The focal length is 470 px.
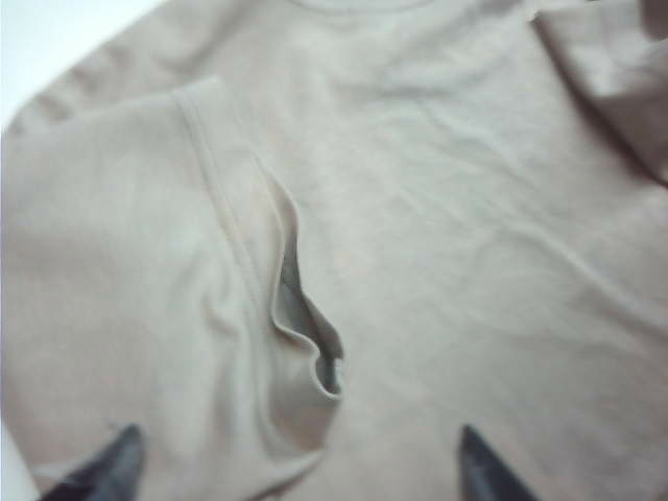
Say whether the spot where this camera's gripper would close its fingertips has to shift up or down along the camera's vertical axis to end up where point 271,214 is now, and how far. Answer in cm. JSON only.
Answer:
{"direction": "up", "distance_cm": 5.4}

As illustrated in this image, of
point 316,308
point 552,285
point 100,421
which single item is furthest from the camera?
point 552,285

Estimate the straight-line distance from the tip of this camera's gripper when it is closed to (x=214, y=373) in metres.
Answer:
0.106

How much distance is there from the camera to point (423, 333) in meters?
0.224

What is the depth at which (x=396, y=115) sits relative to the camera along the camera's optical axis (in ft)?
0.793

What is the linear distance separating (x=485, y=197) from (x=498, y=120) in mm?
49

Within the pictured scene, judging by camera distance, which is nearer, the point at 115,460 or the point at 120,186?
the point at 115,460

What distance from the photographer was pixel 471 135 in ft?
0.843

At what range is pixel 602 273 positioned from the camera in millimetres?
263

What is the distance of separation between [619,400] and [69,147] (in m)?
0.297

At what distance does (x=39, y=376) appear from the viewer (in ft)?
0.562

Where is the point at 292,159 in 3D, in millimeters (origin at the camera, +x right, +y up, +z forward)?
(-23, 43, 218)

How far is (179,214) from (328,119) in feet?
0.274

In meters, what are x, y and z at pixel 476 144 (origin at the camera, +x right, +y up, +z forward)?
(0.072, 0.058, 0.256)

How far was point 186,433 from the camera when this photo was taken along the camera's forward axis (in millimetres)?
183

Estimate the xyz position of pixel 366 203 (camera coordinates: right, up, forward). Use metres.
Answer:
(0.011, 0.023, 0.226)

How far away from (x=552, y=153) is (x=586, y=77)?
0.070 meters

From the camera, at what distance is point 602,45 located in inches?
12.26

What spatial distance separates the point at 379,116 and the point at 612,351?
18.4 cm

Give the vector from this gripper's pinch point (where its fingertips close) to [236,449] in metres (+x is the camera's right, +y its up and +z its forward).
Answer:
(-0.033, -0.041, 0.095)

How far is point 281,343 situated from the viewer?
0.204 m

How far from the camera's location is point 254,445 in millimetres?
192

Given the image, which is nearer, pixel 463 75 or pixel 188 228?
pixel 188 228

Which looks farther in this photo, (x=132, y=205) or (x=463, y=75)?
(x=463, y=75)

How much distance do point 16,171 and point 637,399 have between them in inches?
12.68

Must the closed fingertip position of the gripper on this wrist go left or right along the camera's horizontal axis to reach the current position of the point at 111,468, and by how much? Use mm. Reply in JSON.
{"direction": "left", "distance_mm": 31}

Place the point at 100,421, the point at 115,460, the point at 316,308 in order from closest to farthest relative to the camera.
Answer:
the point at 115,460 → the point at 100,421 → the point at 316,308
